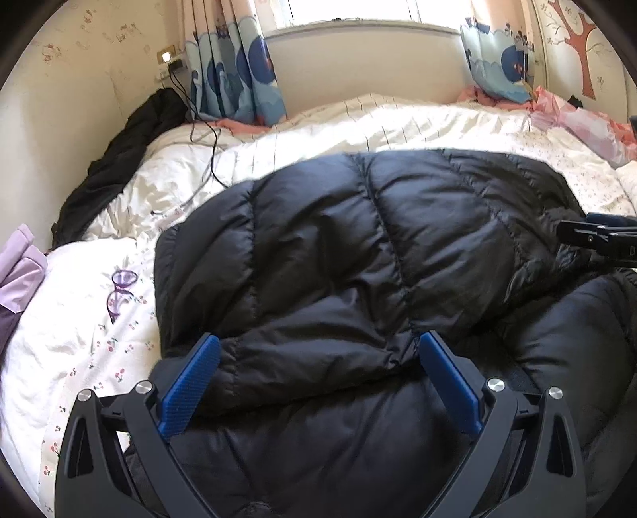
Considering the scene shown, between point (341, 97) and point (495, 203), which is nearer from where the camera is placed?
point (495, 203)

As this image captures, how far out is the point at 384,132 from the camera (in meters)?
0.561

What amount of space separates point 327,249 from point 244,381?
0.092 metres

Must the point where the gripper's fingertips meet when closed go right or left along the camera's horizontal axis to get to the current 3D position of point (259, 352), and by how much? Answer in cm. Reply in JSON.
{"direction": "left", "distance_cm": 3.3}

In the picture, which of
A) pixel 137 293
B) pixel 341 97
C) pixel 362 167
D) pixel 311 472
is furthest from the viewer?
pixel 341 97

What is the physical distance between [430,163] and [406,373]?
0.567 feet

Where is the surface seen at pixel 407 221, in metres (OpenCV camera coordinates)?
(0.058, -0.031, 0.152)

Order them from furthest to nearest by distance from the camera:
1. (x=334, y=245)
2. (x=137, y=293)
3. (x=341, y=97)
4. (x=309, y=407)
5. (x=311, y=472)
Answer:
(x=341, y=97) > (x=137, y=293) > (x=334, y=245) > (x=309, y=407) > (x=311, y=472)

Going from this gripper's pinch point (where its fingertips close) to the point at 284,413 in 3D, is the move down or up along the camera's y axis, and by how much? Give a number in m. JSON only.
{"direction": "down", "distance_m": 0.044}

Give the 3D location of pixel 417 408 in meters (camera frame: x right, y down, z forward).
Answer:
(0.051, 0.073, 0.105)

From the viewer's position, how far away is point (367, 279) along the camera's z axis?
138mm

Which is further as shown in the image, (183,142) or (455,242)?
(183,142)

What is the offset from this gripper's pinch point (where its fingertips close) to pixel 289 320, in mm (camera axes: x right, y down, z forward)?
(-17, -6, 4)

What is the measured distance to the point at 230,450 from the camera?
9.8 centimetres

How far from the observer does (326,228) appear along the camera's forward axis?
0.155m

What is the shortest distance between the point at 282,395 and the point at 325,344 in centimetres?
3.8

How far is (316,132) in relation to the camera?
62.7 cm

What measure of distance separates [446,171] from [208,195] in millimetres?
520

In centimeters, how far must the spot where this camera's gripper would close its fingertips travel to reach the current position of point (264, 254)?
6.0

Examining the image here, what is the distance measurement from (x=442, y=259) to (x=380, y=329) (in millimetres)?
57

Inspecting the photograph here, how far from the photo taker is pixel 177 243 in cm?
18.4

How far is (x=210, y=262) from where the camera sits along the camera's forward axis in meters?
0.155

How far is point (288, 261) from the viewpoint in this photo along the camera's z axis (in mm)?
149

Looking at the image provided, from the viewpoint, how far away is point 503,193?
0.165 m

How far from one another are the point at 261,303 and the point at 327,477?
0.104 meters

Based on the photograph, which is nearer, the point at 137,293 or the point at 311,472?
the point at 311,472

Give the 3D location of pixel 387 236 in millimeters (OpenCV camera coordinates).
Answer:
(43, -20, 149)
